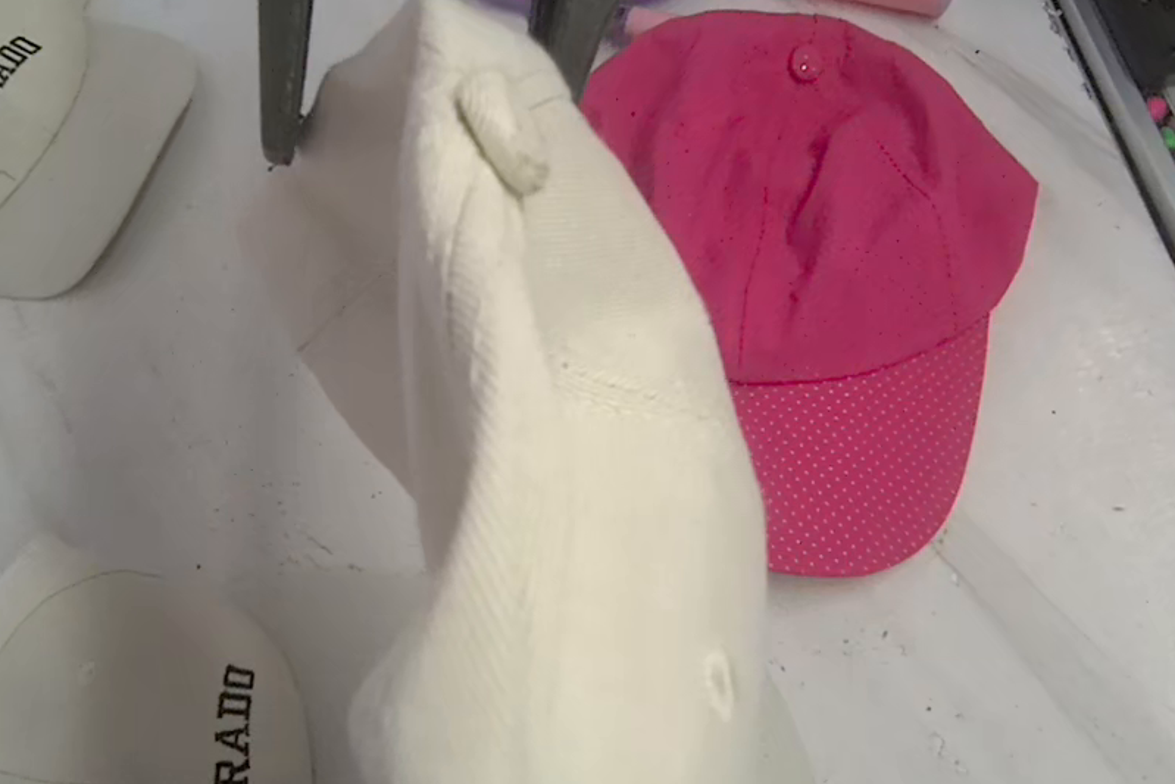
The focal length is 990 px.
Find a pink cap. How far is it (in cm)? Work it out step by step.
Location: (846, 209)
Endpoints: (755, 15), (955, 500)
Apparent size = sqrt((955 - 755)^2 + (500 - 15)^2) = 525 px
Real size ≈ 21.1 cm
Depth = focal length * real size / apparent size = 990 * 21.1 / 525 = 39.8 cm
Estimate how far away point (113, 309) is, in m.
0.545
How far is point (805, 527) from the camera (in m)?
0.383
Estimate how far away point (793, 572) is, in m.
0.380
